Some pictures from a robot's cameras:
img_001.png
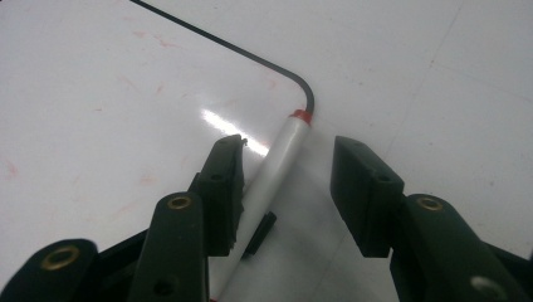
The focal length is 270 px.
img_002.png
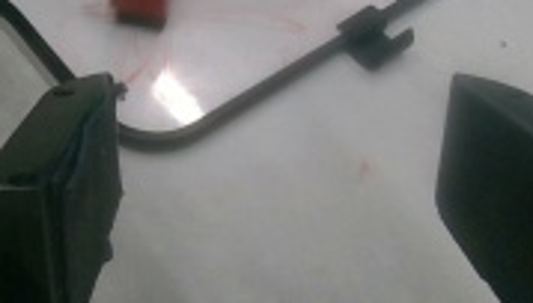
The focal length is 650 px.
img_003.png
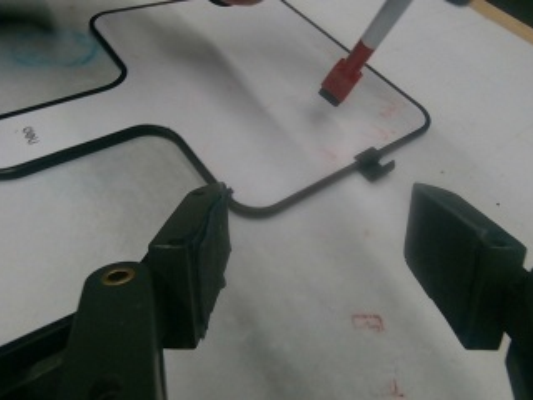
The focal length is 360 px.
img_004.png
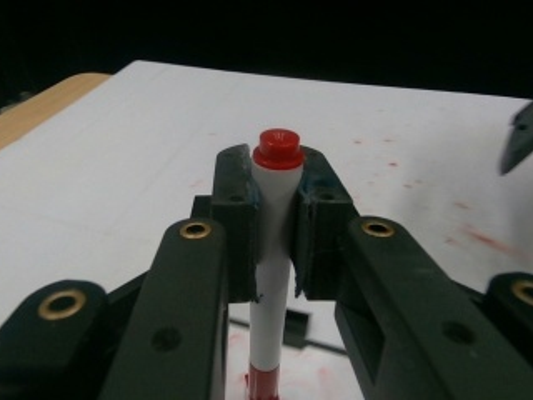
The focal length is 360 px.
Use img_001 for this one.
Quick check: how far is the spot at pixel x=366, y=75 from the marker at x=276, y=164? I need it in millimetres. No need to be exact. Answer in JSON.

{"answer_mm": 73}

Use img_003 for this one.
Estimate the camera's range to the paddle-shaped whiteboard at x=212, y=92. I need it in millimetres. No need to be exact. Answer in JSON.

{"answer_mm": 228}

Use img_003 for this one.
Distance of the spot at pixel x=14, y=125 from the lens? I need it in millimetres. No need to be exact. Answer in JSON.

{"answer_mm": 191}

